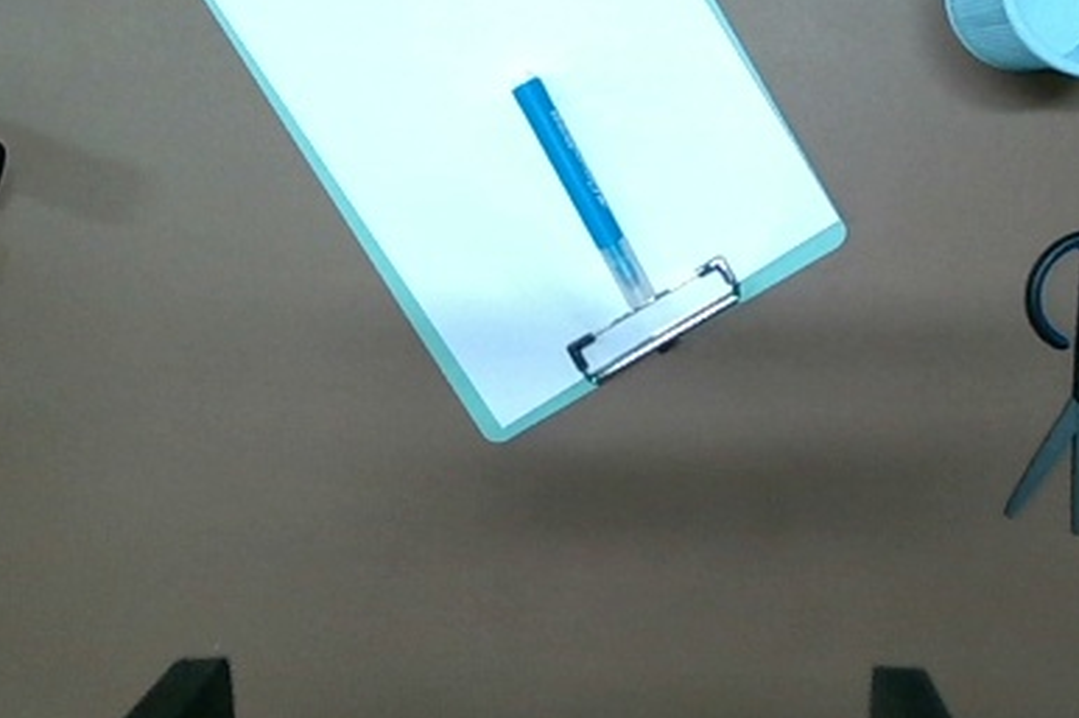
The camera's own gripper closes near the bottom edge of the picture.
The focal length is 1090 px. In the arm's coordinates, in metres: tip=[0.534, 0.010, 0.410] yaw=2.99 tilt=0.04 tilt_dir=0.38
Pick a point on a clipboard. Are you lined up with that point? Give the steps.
Clipboard: pixel (501, 46)
Where the gripper would land: (630, 309)
Offset right in the image ≈ -0.064 m
Offset up in the image ≈ 0.136 m
Image right, in the arm's axes = (cos(yaw), sin(yaw)) = (cos(2.99), sin(2.99)) = (-0.989, 0.151)
Image up, in the arm's axes = (-sin(yaw), cos(yaw)) = (-0.151, -0.989)
Move = offset right × image right + offset up × image up = -0.064 × (-0.989, 0.151) + 0.136 × (-0.151, -0.989) = (0.043, -0.144) m
New position = tip + move = (0.534, 0.010) + (0.043, -0.144) = (0.577, -0.134) m
Length of the move = √(0.043² + (-0.144)²) = 0.150 m
Lined up (within 0.02 m)? 0.150 ≥ 0.02, so no
